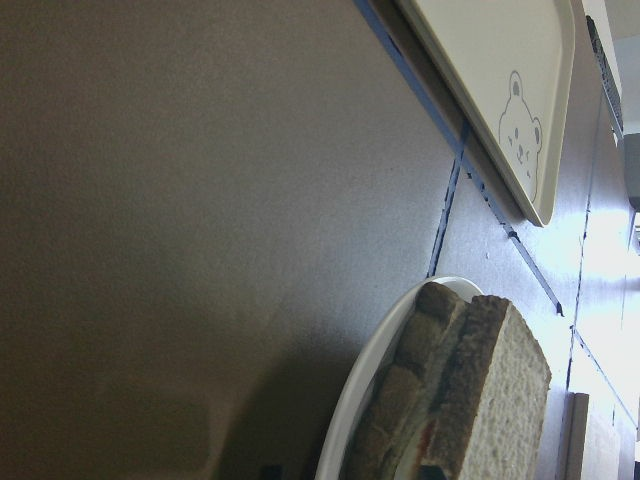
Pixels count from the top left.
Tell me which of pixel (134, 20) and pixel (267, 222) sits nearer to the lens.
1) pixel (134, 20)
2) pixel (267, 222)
1) pixel (134, 20)
